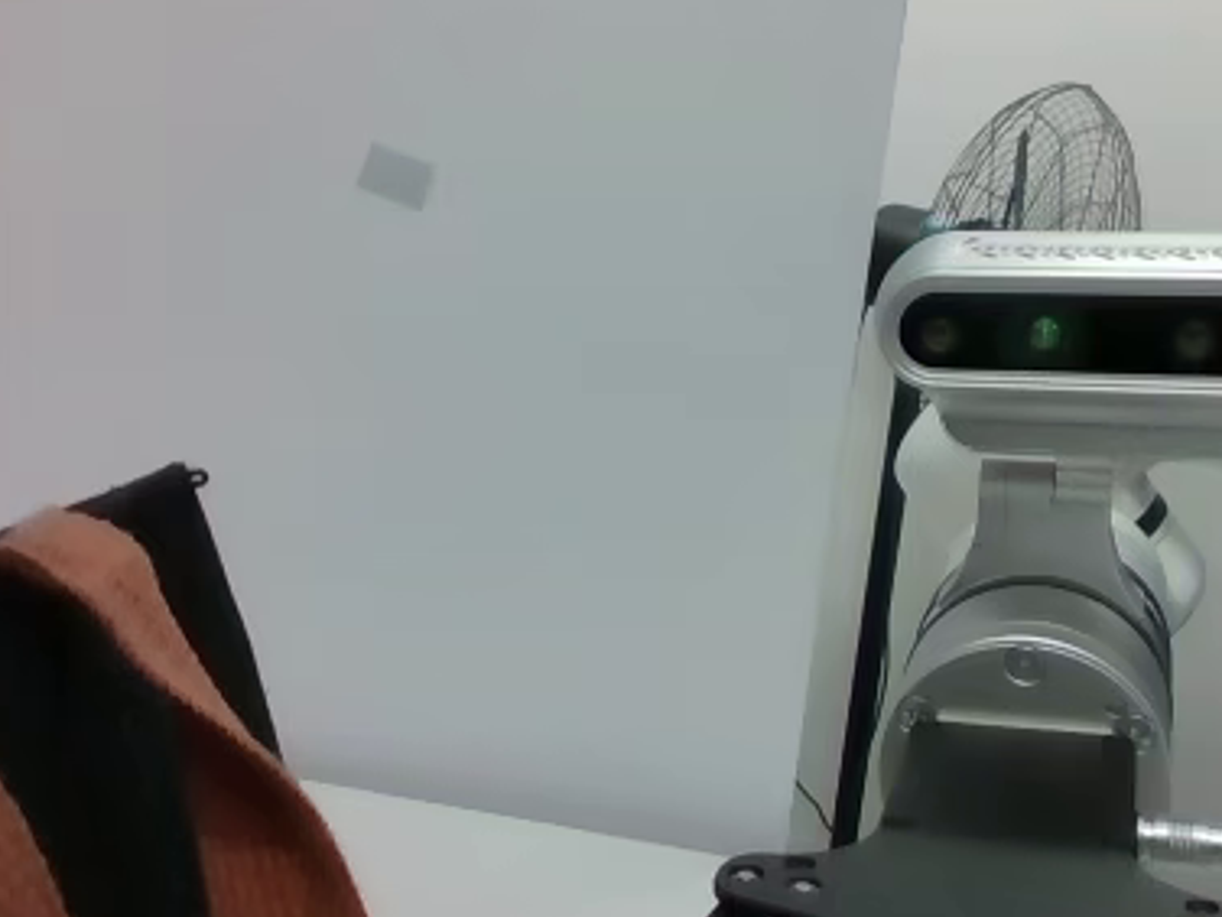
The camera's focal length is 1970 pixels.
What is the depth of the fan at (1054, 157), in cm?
210.7
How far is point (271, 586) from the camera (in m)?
0.860
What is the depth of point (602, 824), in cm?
85.4
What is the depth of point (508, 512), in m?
0.840
